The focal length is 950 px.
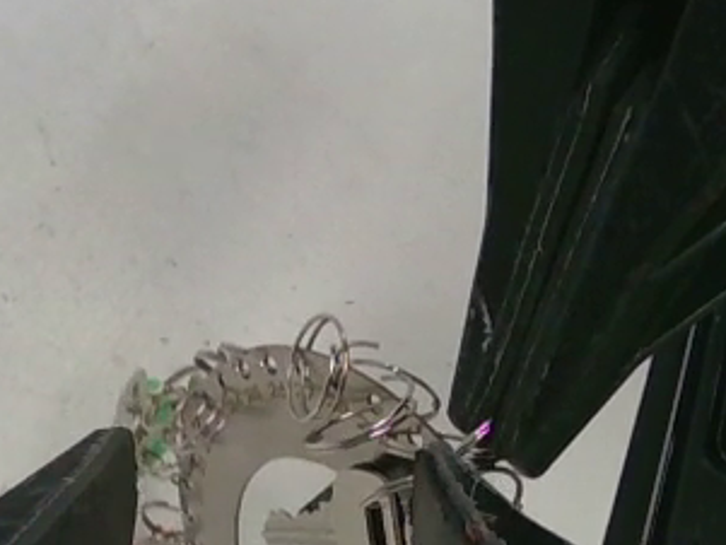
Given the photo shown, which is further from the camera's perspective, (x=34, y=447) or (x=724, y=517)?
(x=724, y=517)

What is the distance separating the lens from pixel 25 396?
1.135 ft

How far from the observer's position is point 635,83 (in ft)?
0.431

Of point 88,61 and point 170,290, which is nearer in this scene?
point 170,290

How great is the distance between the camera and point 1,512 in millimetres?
103

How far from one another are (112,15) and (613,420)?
0.311 m

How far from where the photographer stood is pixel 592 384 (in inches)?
5.75

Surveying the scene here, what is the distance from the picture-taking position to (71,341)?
1.199 ft

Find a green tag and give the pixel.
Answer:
(157, 406)

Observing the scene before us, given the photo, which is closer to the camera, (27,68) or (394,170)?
(27,68)

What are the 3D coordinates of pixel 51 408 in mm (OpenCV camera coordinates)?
(-117, 51, 348)

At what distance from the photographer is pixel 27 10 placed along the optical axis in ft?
1.468

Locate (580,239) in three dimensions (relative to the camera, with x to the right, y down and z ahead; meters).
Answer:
(0.031, -0.004, 0.138)

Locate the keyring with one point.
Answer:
[235, 483]

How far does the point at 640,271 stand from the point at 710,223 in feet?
0.045

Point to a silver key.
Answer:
[346, 543]

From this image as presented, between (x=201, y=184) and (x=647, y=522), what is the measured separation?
25.3 centimetres

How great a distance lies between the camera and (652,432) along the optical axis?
45.8 cm

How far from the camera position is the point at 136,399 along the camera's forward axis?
359mm

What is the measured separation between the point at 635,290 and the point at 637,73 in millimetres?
30
